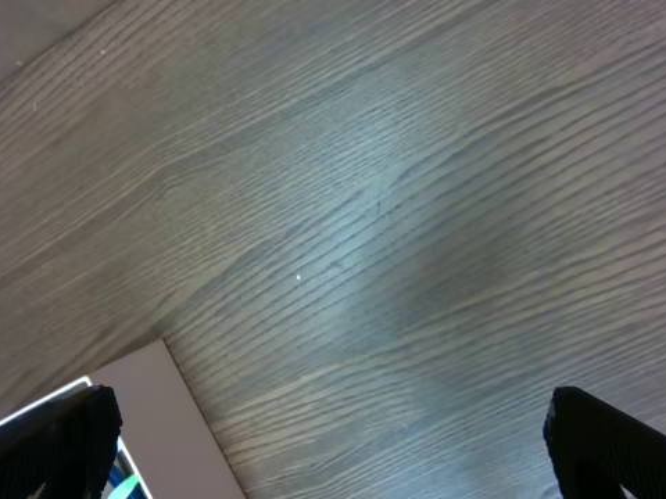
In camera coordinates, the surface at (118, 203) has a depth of 40.9 cm.
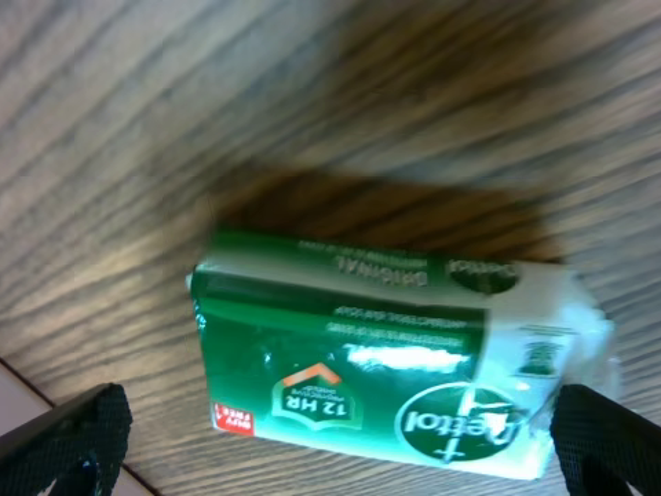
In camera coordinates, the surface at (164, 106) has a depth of 10.4 cm.
